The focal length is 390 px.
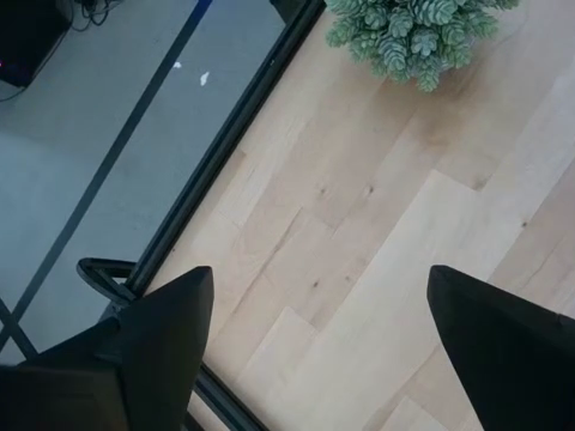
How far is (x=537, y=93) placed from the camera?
1.148 ft

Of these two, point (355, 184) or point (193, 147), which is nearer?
point (355, 184)

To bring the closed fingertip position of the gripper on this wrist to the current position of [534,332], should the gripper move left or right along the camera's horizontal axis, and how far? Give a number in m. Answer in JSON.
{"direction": "right", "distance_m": 0.033}

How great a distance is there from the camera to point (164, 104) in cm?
169.6

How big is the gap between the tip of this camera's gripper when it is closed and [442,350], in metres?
0.285

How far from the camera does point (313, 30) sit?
1.475 ft

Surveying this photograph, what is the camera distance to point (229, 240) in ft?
1.469

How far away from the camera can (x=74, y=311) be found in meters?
1.677

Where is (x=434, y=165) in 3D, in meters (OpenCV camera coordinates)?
(0.142, -0.048, 0.374)

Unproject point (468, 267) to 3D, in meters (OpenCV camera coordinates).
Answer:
(0.163, 0.047, 0.346)

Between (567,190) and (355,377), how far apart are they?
25.1 cm

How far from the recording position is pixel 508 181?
346 millimetres

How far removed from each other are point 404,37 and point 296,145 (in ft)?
0.554

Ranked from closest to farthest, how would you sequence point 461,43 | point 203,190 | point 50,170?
point 461,43 < point 203,190 < point 50,170

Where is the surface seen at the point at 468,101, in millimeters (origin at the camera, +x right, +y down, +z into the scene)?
(175, -110, 372)

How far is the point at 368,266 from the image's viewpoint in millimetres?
381

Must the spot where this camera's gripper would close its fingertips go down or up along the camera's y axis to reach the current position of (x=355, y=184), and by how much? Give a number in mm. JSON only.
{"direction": "up", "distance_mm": 51}

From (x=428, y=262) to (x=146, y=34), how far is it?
1884mm

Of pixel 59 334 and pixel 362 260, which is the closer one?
pixel 362 260

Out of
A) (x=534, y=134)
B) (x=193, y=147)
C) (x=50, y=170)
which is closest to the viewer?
(x=534, y=134)

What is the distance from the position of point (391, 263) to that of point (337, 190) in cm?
9.3

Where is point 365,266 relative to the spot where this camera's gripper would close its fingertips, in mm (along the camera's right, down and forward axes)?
(67, 30, 273)

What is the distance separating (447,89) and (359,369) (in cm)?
28.6

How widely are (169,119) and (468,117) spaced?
1501mm

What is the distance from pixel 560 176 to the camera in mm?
331

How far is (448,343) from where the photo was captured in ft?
0.313

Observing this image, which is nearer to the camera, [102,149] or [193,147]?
[193,147]
